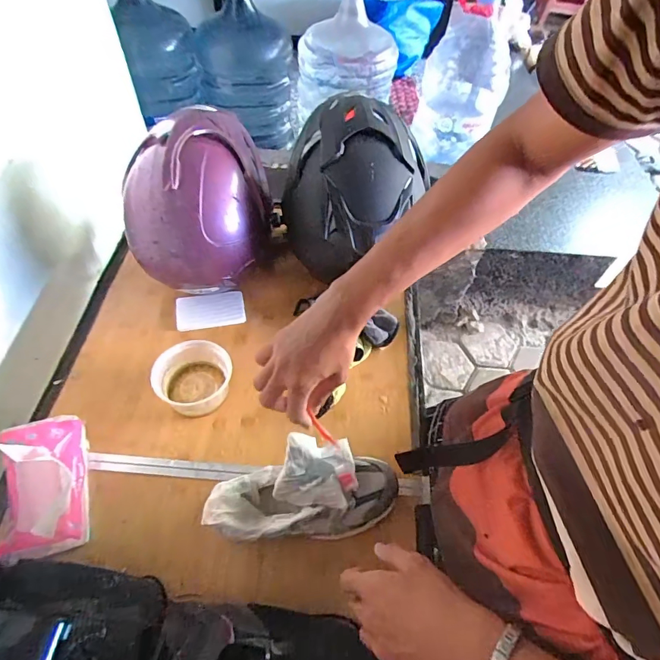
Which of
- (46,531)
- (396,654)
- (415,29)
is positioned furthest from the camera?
(415,29)

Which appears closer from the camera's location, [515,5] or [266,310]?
[266,310]

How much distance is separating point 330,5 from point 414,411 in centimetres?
155.3

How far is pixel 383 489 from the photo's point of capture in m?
0.547

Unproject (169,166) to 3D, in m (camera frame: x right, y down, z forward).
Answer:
(-0.233, -0.238, 0.615)

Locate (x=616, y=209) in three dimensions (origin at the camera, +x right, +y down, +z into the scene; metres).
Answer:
(0.916, -0.387, 1.350)

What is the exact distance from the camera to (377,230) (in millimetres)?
627

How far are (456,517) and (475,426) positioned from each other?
0.303 ft

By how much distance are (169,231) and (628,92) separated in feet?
1.826

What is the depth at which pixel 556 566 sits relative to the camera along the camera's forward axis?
1.037 feet

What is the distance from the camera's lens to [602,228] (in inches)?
54.62

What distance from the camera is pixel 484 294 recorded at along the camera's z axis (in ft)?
5.253

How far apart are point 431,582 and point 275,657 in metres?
0.214

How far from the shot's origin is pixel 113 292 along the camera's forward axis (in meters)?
0.790

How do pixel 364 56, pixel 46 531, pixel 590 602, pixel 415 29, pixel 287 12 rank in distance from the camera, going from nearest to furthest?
pixel 590 602 < pixel 46 531 < pixel 364 56 < pixel 287 12 < pixel 415 29

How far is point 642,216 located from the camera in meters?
1.354

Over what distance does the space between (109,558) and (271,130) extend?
1.199 metres

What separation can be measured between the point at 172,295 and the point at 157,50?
2.718 feet

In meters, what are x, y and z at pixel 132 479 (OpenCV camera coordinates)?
(-0.278, 0.211, 0.596)

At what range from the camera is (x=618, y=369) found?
0.810 feet

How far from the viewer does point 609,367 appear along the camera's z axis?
25.3 cm

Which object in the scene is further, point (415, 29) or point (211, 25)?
point (415, 29)

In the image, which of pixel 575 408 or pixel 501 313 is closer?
pixel 575 408
